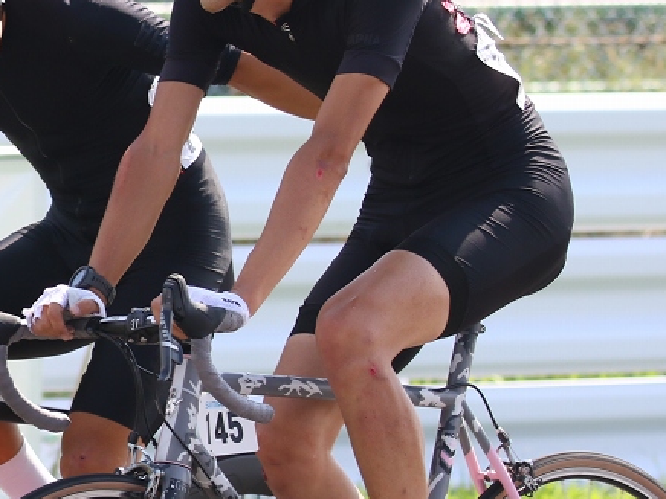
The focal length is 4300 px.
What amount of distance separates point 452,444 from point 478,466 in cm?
8

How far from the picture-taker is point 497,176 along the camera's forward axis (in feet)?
30.3

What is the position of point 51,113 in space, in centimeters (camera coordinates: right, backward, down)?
(-64, -973, -31)

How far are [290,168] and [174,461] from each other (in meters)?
0.67

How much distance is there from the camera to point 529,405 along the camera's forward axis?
15448 millimetres

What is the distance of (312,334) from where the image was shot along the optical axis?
9225 mm

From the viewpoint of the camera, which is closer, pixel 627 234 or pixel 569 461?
pixel 569 461

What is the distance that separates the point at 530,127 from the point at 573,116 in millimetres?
6430

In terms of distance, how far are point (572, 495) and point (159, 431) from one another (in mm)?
6776

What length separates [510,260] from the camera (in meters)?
8.97

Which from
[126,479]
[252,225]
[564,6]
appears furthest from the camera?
[564,6]

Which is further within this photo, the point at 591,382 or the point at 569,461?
the point at 591,382

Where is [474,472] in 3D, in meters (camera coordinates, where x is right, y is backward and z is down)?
(0.31, -9.40, 0.49)

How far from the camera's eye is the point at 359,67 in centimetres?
848

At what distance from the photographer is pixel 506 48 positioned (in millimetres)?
21551

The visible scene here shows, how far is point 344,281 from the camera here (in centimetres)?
926

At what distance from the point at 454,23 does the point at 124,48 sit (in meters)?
0.88

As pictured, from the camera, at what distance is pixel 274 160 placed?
15.4 metres

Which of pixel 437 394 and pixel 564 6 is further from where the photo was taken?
pixel 564 6

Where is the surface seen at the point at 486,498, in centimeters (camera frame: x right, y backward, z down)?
(33, -932, 54)

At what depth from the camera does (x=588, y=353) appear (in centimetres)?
1573

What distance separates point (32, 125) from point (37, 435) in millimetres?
5157

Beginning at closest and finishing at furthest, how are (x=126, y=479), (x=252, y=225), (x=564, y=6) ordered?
(x=126, y=479)
(x=252, y=225)
(x=564, y=6)
